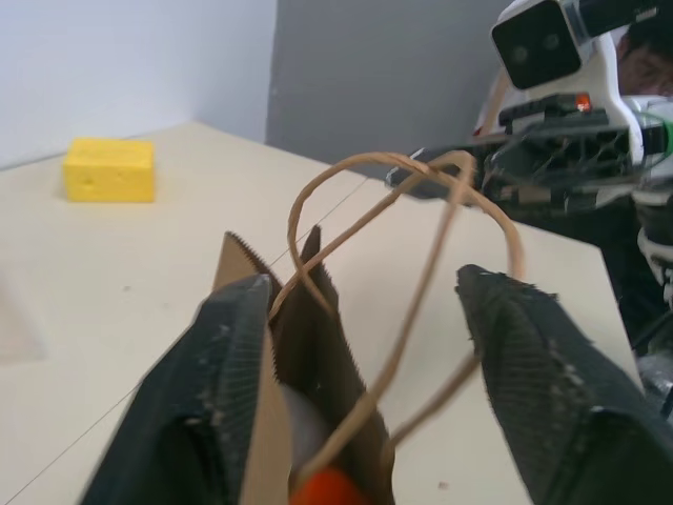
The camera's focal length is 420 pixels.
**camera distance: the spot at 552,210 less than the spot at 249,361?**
No.

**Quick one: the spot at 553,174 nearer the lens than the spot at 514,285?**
No.

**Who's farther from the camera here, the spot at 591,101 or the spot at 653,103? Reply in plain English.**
Farther: the spot at 653,103

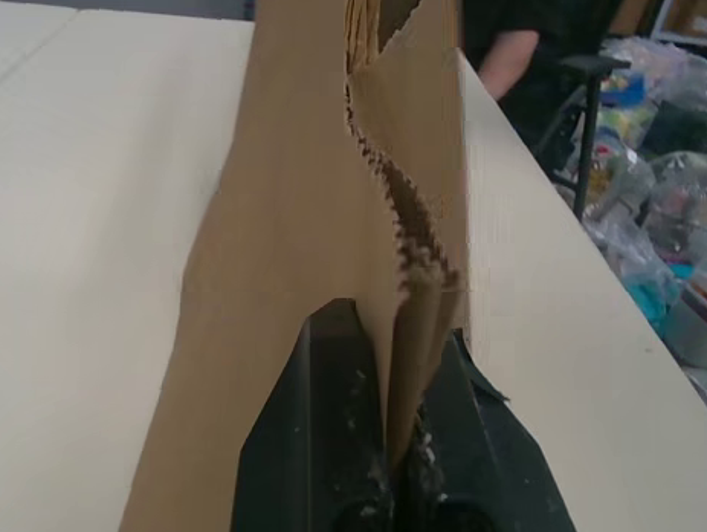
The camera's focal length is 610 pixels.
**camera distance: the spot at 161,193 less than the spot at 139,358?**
No.

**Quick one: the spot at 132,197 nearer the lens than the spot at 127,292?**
No.

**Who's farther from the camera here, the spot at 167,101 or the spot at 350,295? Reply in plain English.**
Farther: the spot at 167,101

